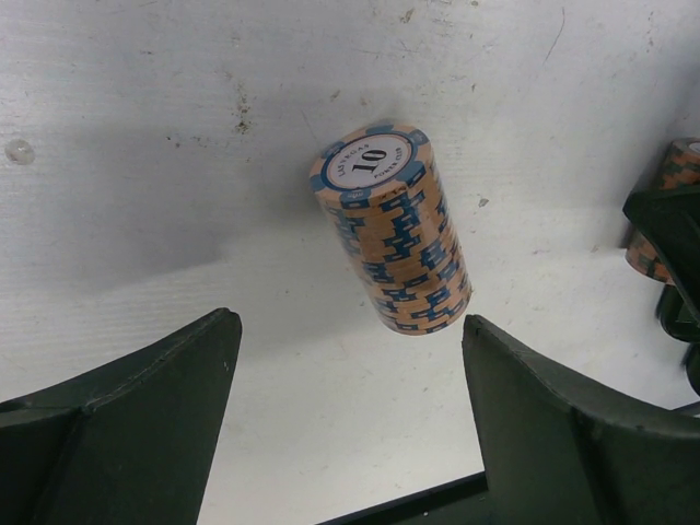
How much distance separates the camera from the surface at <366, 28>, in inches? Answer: Around 5.9 inches.
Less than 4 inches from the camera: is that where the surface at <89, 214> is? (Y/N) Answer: N
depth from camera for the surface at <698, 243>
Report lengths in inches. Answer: 8.1 inches from the camera.
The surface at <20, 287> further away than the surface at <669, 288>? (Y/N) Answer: N
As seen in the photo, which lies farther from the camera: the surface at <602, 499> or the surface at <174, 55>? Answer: My answer is the surface at <174, 55>.
